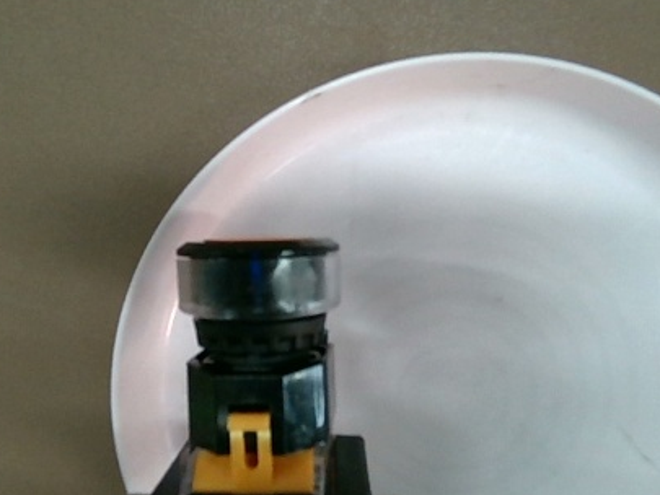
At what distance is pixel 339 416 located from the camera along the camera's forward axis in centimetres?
18.1

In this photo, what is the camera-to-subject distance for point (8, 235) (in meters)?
0.182

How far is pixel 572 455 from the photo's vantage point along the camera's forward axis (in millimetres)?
179

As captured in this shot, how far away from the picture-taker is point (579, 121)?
156mm

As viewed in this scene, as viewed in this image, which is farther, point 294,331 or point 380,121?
point 380,121

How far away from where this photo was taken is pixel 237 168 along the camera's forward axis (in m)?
0.158

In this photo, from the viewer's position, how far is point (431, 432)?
7.11 inches

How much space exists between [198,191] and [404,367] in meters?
0.075

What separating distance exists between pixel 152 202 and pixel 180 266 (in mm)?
54

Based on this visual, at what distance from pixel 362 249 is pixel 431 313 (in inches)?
1.02

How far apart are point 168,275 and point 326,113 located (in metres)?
0.059

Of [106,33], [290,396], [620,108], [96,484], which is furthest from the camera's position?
[96,484]

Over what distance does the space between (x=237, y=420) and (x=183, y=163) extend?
0.082 m

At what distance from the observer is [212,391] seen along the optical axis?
123mm

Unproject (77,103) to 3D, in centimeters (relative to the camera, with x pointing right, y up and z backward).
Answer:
(-7.1, 4.0, -17.5)

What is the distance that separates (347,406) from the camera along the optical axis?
0.592 ft

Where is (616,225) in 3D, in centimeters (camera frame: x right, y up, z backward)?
(7.5, 0.6, -16.5)

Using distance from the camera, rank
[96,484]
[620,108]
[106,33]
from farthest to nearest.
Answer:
[96,484], [106,33], [620,108]

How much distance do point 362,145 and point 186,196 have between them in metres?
0.047

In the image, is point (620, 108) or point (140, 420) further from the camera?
point (140, 420)

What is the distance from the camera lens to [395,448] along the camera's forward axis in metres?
0.182

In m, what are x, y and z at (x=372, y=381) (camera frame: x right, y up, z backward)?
(0.012, -0.038, -0.179)

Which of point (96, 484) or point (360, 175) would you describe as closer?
point (360, 175)
